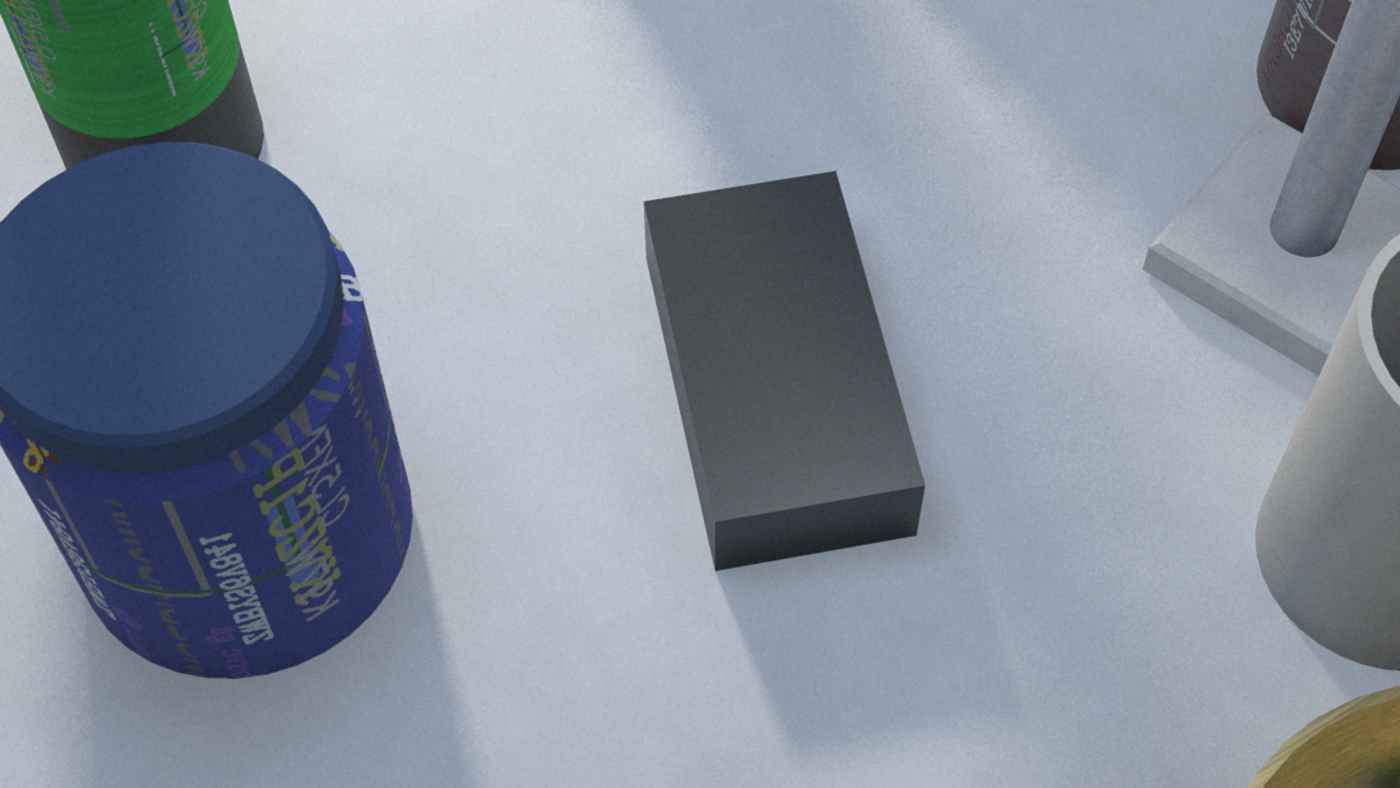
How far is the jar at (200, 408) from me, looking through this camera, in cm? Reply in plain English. Depth: 46.0 centimeters.
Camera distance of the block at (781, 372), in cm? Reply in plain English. Around 57.3 centimeters.
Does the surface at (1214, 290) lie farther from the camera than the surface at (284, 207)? yes
